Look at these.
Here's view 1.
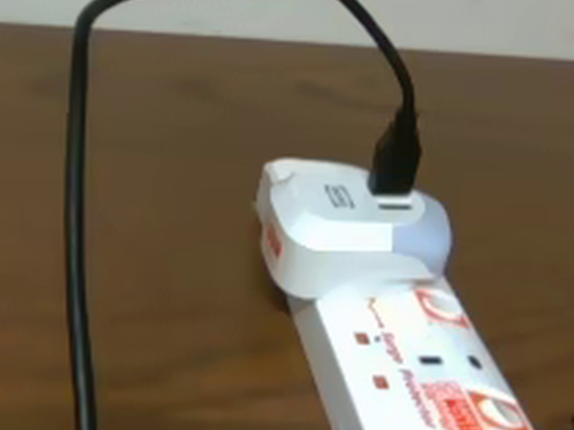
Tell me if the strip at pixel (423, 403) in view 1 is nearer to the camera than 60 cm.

yes

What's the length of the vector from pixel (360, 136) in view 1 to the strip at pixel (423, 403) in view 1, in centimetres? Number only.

22.1

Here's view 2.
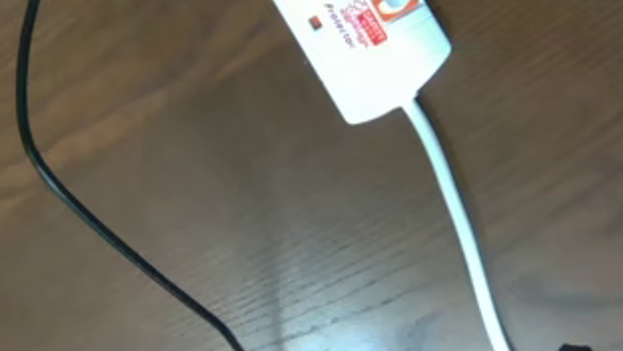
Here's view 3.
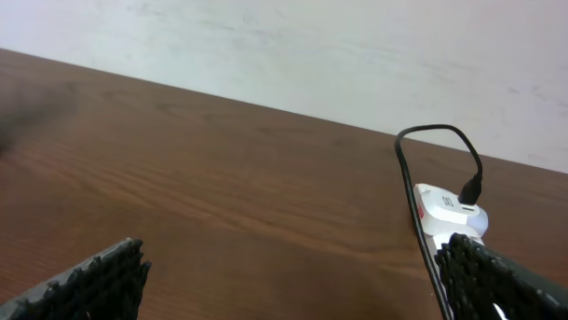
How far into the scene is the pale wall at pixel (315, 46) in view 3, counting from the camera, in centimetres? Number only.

55.7

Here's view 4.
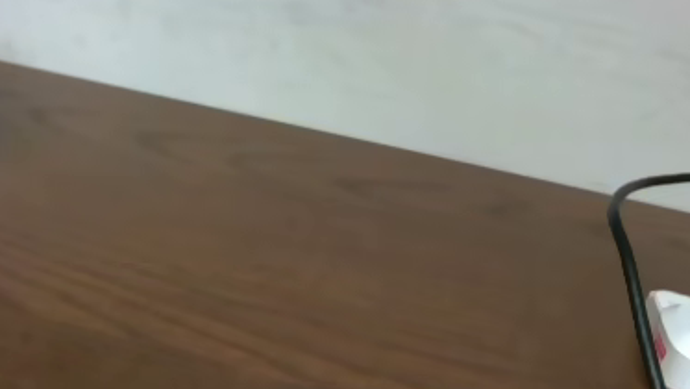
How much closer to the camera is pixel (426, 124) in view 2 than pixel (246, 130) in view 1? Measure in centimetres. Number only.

12.7

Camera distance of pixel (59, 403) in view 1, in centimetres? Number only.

31.1

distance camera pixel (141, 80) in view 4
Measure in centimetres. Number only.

67.8

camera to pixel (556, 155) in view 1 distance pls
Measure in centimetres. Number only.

54.1

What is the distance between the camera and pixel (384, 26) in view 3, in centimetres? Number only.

51.9

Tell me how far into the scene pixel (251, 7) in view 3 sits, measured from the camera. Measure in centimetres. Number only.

54.4

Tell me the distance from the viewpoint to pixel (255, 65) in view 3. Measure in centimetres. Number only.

59.7

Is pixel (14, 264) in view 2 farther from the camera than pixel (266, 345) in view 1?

yes

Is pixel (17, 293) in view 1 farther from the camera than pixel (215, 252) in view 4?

no

